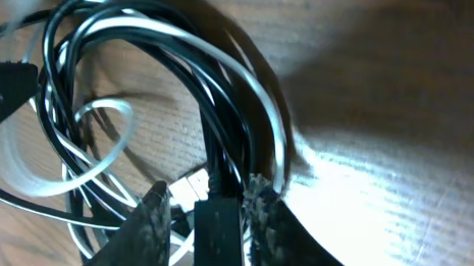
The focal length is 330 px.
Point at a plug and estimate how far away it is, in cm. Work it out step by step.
Pixel: (217, 211)
Opposite edges: (195, 237), (242, 237)
Apparent size = 242 - 195 = 47 px
Physical size ~ 1.4 cm
Depth = focal length * physical size / apparent size = 330 * 1.4 / 47 = 9.8 cm
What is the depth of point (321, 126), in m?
0.11
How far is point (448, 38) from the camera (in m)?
0.08
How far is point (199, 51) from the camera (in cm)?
11.7
